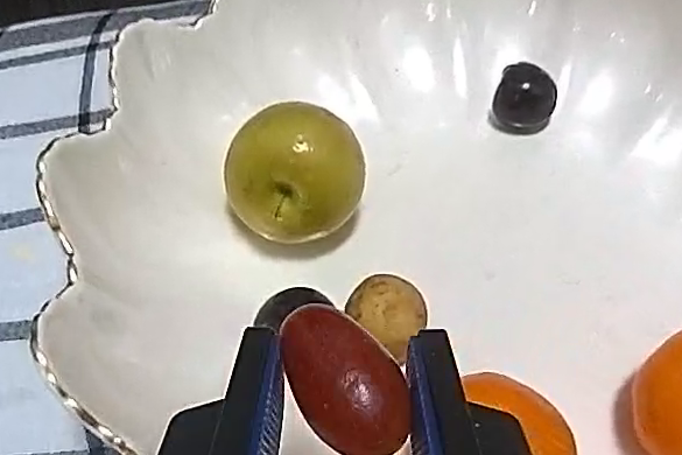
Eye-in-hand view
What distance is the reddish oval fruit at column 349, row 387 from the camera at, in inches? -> 4.4 inches
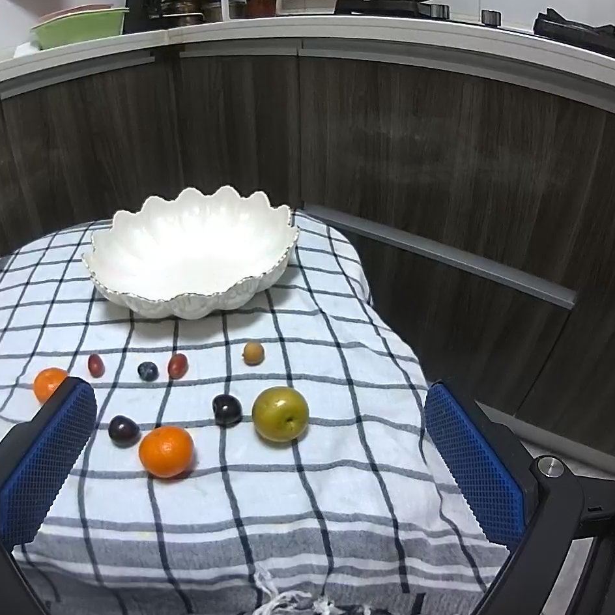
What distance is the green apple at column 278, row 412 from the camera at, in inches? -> 12.1 inches
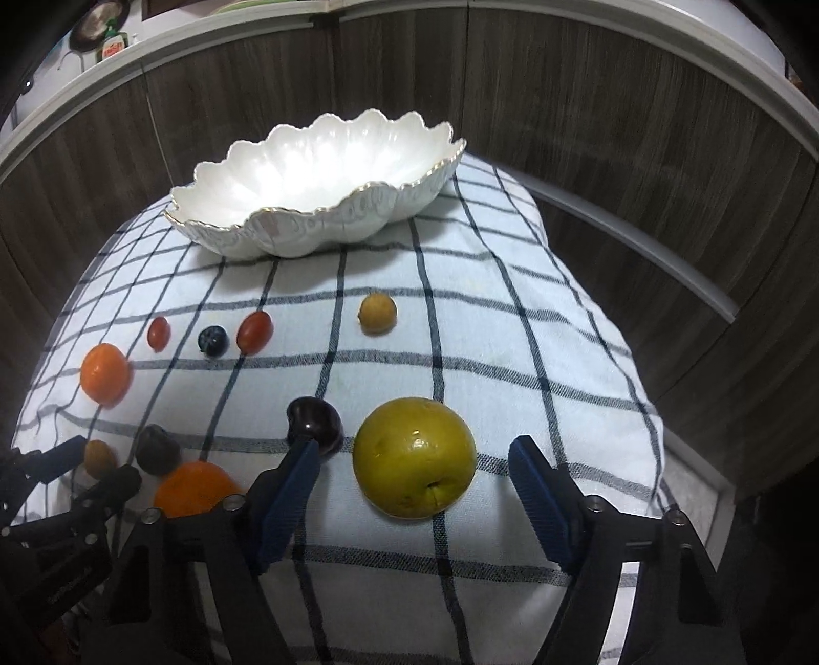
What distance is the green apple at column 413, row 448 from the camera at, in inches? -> 4.0 inches
